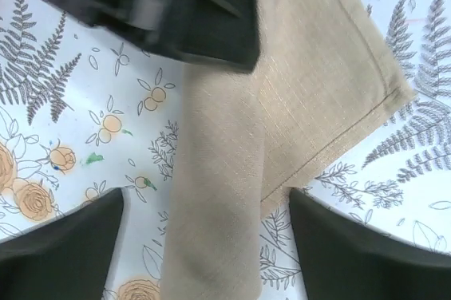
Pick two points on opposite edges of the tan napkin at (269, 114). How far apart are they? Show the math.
True size ~ 17.8 cm
Endpoints: (165, 249), (359, 0)
Size in the image = sqrt((359 - 165)**2 + (249 - 0)**2) = 316 px
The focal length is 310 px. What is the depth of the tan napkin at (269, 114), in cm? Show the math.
Distance from the camera = focal length * true size / size in the image = 310 * 17.8 / 316 = 17.5 cm
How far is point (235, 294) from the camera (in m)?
0.166
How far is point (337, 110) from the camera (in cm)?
18.6
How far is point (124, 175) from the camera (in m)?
0.210
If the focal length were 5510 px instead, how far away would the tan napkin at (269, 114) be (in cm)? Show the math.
Distance from the camera = focal length * true size / size in the image = 5510 * 17.8 / 316 = 310.4 cm
